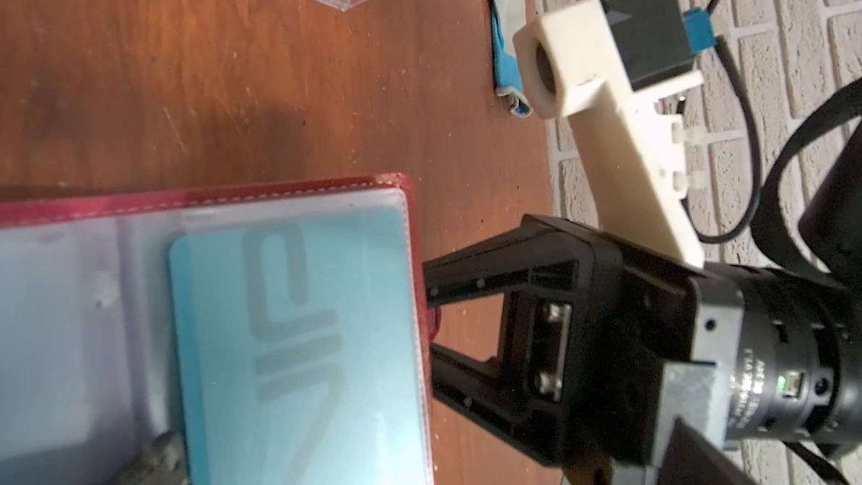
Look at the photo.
**lateral/vertical alignment correction for the teal credit card at <301, 384>**
2.7 cm to the left / 0.2 cm up

**How far in the gripper's pointing direction does the teal credit card at <301, 384> lie beyond the fingertips?**
1.4 cm

